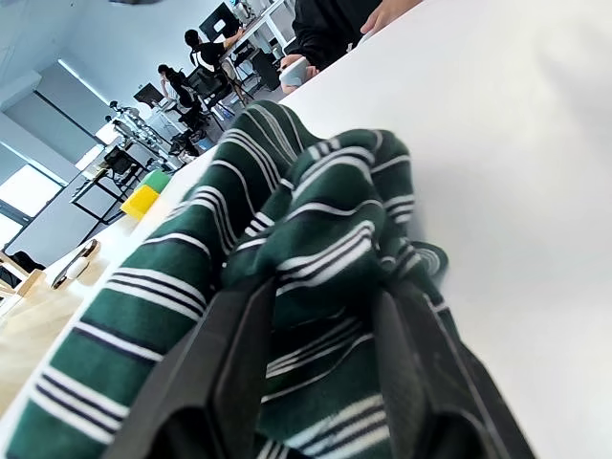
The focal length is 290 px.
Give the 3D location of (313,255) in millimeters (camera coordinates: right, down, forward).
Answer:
(0, 2, 86)

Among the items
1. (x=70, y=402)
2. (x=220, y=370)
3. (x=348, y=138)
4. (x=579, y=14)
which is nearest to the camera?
(x=220, y=370)

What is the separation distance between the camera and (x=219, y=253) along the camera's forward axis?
10.3cm

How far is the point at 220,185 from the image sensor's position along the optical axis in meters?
0.116

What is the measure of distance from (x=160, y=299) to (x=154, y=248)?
0.065 feet

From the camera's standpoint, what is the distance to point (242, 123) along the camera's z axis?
13.1 cm

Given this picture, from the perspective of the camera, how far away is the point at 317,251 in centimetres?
8.6

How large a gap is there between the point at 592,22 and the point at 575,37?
1.9cm

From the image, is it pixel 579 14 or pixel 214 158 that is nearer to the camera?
pixel 214 158

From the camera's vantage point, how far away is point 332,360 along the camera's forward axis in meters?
0.094

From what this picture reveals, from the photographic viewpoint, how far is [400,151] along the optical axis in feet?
0.421

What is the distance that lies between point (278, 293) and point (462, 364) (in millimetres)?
52

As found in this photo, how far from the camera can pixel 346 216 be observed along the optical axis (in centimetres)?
9.1

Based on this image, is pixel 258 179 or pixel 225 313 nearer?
pixel 225 313

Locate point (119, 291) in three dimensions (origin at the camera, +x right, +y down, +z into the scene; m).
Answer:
(-0.060, 0.013, 0.089)

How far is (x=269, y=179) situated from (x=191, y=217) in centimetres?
4.0

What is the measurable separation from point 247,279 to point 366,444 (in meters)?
0.058

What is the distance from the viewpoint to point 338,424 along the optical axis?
89mm

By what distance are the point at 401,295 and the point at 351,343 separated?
0.027 metres

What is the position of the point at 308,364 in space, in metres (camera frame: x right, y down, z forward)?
(-0.002, 0.038, 0.096)

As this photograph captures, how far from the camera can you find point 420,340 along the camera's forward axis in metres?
0.063

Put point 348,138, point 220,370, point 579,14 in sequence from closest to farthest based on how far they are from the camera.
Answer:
point 220,370 < point 348,138 < point 579,14

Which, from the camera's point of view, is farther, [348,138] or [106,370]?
[348,138]
